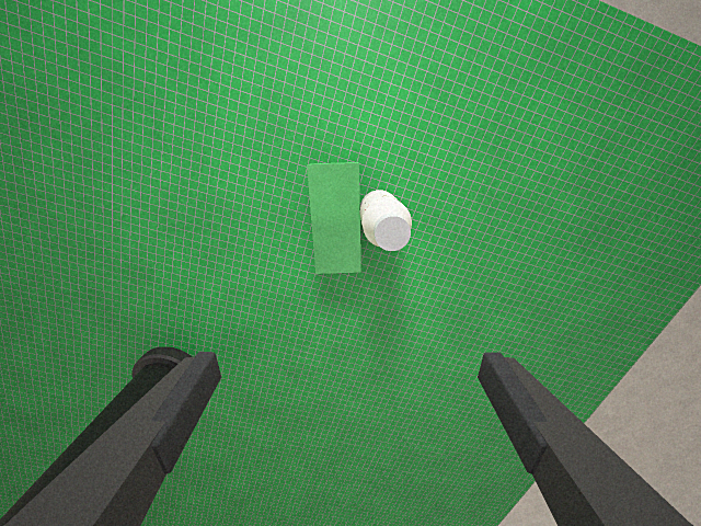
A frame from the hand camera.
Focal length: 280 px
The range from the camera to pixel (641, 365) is 136.8 cm.
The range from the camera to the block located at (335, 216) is 29.6 cm.
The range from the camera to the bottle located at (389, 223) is 22.7 cm.
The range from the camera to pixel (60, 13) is 26.2 cm.
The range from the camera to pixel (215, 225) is 33.7 cm.
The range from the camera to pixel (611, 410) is 147.7 cm.
